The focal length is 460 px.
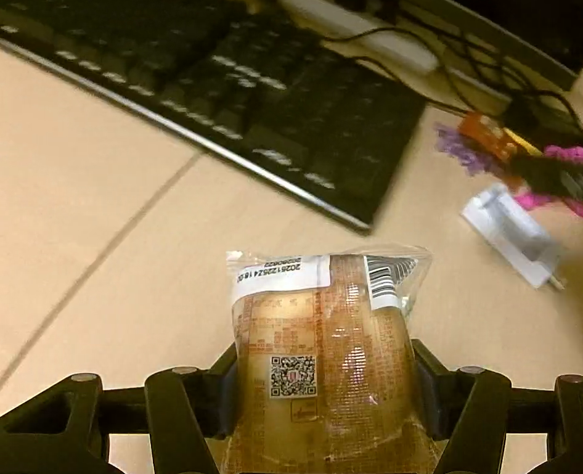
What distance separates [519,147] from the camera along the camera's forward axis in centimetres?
39.4

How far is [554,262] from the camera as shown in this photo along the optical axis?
1.024 ft

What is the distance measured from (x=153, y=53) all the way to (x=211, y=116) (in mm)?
64

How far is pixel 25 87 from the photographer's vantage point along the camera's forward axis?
0.273m

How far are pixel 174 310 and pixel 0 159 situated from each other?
0.466ft

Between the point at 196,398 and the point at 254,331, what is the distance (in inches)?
1.33

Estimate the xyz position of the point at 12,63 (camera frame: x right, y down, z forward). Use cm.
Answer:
(-21.1, -12.9, 28.5)

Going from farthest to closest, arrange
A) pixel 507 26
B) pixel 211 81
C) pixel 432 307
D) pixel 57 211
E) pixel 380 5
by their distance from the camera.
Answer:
pixel 380 5 > pixel 507 26 > pixel 211 81 > pixel 432 307 > pixel 57 211

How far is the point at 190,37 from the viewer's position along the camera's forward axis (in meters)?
0.291

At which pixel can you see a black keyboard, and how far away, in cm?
[177,78], 27.6 cm

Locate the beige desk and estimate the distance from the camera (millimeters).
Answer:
(47, 214), 219 millimeters

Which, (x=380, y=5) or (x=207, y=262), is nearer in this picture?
(x=207, y=262)

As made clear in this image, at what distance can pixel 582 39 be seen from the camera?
0.959 feet

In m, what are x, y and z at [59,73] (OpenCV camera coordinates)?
(-0.166, -0.115, 0.286)

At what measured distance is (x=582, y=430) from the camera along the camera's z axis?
65 mm

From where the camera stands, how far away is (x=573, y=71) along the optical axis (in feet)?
1.018

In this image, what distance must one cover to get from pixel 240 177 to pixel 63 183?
10.4 cm

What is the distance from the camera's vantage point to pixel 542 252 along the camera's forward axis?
315mm

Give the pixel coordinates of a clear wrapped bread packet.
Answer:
[325, 325]

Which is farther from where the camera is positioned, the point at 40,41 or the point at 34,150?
the point at 40,41

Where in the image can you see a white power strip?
(362, 29)
